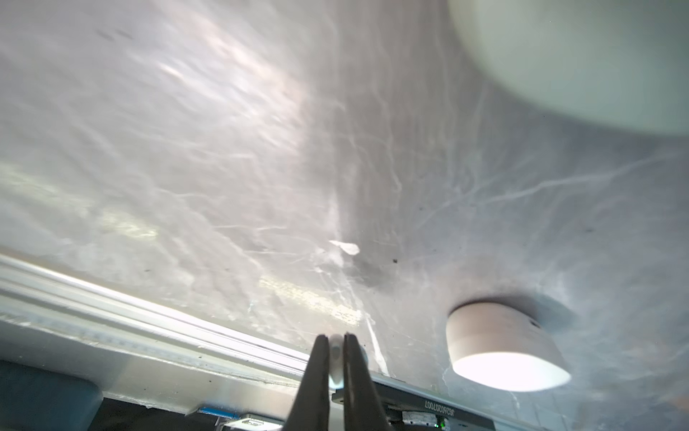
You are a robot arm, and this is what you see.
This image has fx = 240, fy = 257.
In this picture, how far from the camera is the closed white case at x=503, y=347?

10.5 cm.

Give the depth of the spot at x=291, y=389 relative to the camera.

27.9 cm.

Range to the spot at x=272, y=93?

6.6 cm.

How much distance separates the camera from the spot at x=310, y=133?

7.3 cm.

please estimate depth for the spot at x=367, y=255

10.9 cm.

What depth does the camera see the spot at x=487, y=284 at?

11.4 cm.

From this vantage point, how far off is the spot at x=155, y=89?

6.9 cm.

